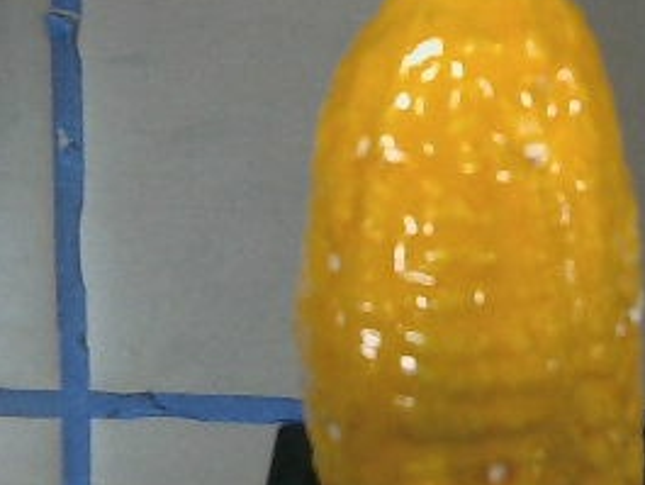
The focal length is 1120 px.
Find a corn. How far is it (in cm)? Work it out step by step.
Position in the image: (468, 291)
Edge pixels: (300, 294), (638, 294)
Apparent span = 638 - 300 = 338 px
Actual span ≈ 4.5 cm
Distance from the camera = focal length × actual span / apparent span = 1120 × 4.5 / 338 = 14.9 cm
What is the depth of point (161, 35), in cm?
36.2
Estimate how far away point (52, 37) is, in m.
0.363
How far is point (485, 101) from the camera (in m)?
0.142
